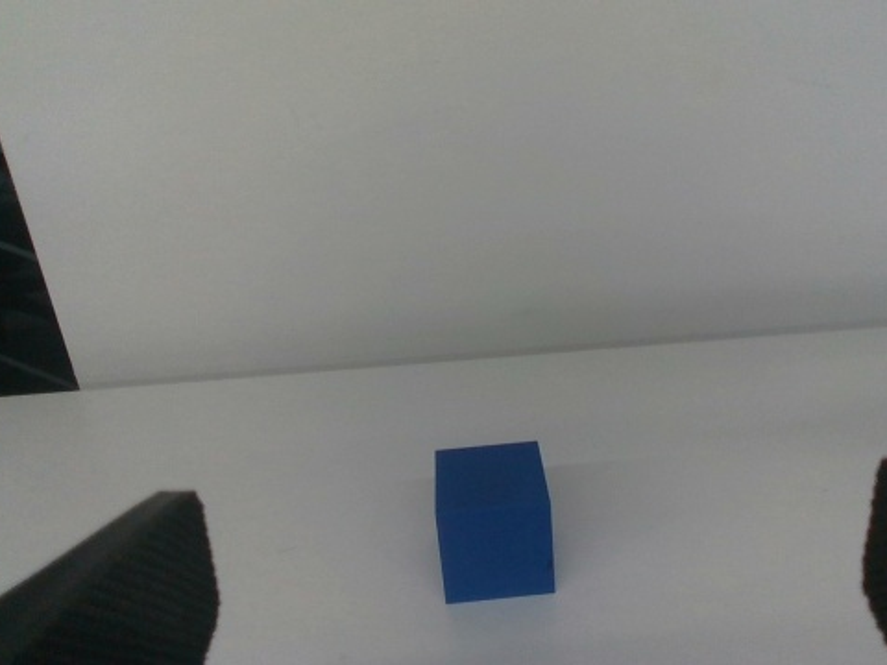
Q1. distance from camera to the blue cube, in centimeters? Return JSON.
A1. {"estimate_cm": 35.5}

